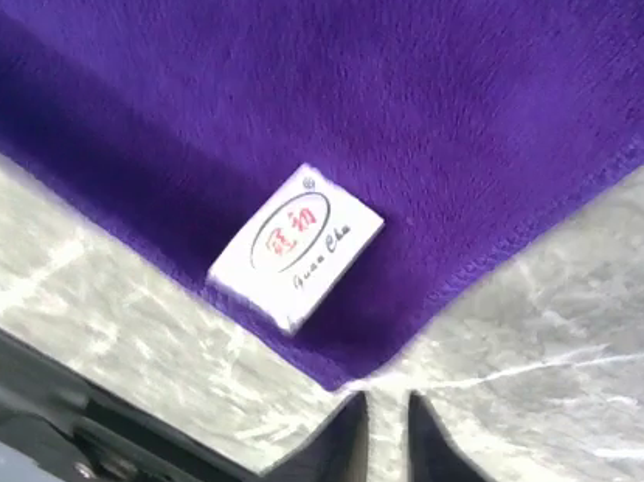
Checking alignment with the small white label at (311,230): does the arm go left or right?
Left.

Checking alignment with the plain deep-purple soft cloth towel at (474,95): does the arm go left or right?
Right.

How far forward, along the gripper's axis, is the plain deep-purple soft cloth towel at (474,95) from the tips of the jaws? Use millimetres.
Around 38 millimetres.

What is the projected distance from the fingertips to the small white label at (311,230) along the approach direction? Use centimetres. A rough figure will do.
Around 4 centimetres.

